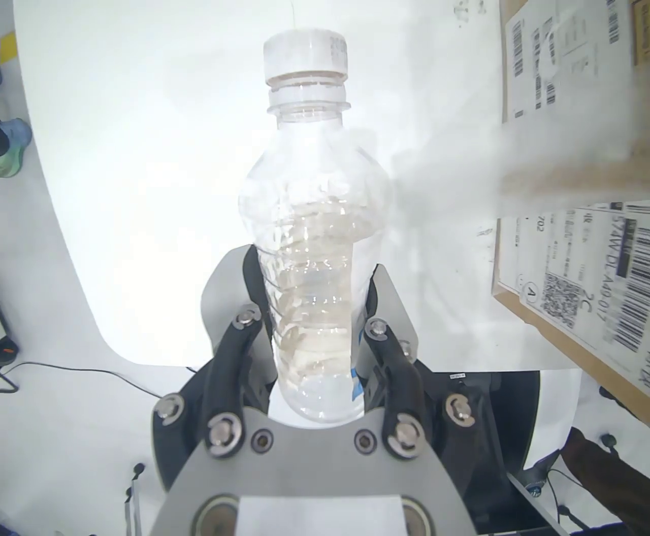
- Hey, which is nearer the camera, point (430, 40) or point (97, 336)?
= point (430, 40)
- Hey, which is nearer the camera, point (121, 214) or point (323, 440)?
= point (323, 440)
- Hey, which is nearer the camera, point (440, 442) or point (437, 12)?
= point (440, 442)
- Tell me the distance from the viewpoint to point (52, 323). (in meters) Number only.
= 1.106
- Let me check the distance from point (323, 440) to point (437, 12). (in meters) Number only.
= 0.261
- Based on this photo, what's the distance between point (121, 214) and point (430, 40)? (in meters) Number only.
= 0.310
